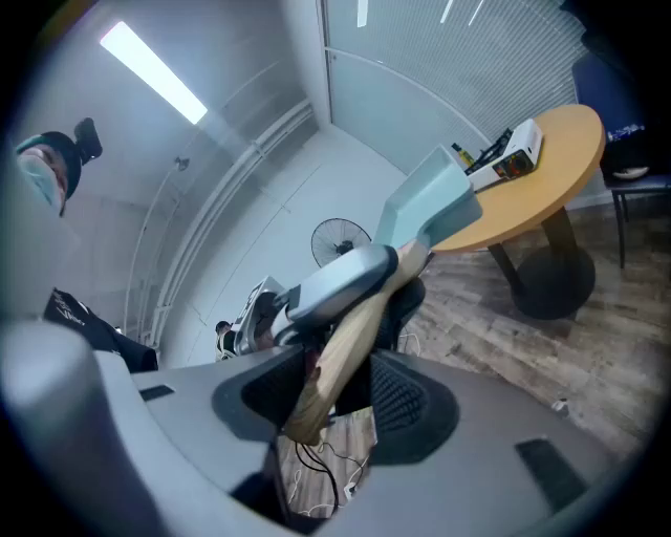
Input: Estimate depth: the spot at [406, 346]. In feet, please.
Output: 4.4
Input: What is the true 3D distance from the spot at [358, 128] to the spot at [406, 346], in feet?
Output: 8.4
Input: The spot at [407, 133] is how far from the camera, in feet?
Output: 4.1
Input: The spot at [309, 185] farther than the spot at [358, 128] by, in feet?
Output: 1.7
